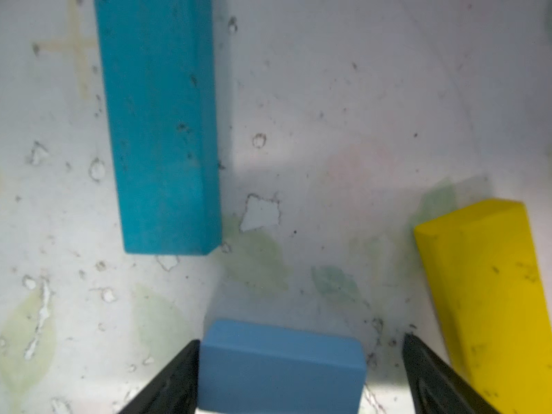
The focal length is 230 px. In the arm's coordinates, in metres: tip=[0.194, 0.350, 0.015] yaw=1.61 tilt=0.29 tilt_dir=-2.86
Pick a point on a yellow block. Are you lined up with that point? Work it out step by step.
Yellow block: at (489, 304)
Where the gripper would land: (306, 345)
Gap right in the picture ≈ 0.059 m
Gap up in the picture ≈ 0.026 m
Picture right, in the arm's axes = (cos(yaw), sin(yaw)) = (cos(1.61), sin(1.61)) = (-0.039, 0.999)
Picture up, in the arm's axes = (-sin(yaw), cos(yaw)) = (-0.999, -0.039)
Move = gap right · picture right + gap up · picture up = 0.059 · (-0.039, 0.999) + 0.026 · (-0.999, -0.039) = (-0.028, 0.058) m
Goal = tip + move = (0.194, 0.350) + (-0.028, 0.058) = (0.166, 0.408) m
Length of the move = √((-0.028)² + 0.058²) = 0.064 m
Lined up (within 0.02 m)? 0.064 ≥ 0.02, so no
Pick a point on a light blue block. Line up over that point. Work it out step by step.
Light blue block: at (278, 369)
Where the gripper would land: (306, 345)
Gap right in the picture ≈ -0.010 m
Gap up in the picture ≈ 0.001 m
Picture right, in the arm's axes = (cos(yaw), sin(yaw)) = (cos(1.61), sin(1.61)) = (-0.039, 0.999)
Picture up, in the arm's axes = (-sin(yaw), cos(yaw)) = (-0.999, -0.039)
Move = gap right · picture right + gap up · picture up = -0.010 · (-0.039, 0.999) + 0.001 · (-0.999, -0.039) = (-0.001, -0.010) m
Goal = tip + move = (0.194, 0.350) + (-0.001, -0.010) = (0.193, 0.340) m
Length of the move = √((-0.001)² + (-0.010)²) = 0.010 m
Lined up to begin with (within 0.02 m)? 0.010 < 0.02, so yes
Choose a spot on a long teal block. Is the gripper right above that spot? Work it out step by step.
Long teal block: at (163, 125)
Where the gripper would land: (306, 345)
Gap right in the picture ≈ -0.043 m
Gap up in the picture ≈ 0.078 m
Picture right, in the arm's axes = (cos(yaw), sin(yaw)) = (cos(1.61), sin(1.61)) = (-0.039, 0.999)
Picture up, in the arm's axes = (-sin(yaw), cos(yaw)) = (-0.999, -0.039)
Move = gap right · picture right + gap up · picture up = -0.043 · (-0.039, 0.999) + 0.078 · (-0.999, -0.039) = (-0.076, -0.046) m
Goal = tip + move = (0.194, 0.350) + (-0.076, -0.046) = (0.118, 0.304) m
Length of the move = √((-0.076)² + (-0.046)²) = 0.089 m
Lined up (within 0.02 m)? 0.089 ≥ 0.02, so no
